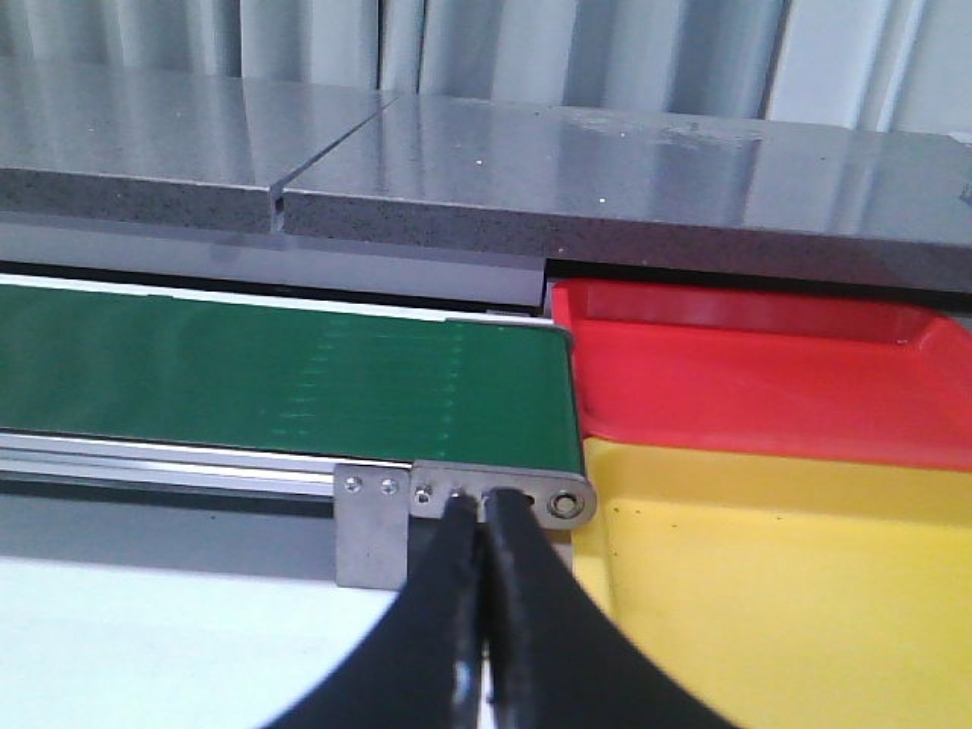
How much does the wrist need to advance for the fingertips to be even with the yellow tray at (795, 588)?

202 millimetres

In tool terms, how much left/right and up/down until the tool tip points at the yellow tray at (795, 588)?

right 146 millimetres; down 165 millimetres

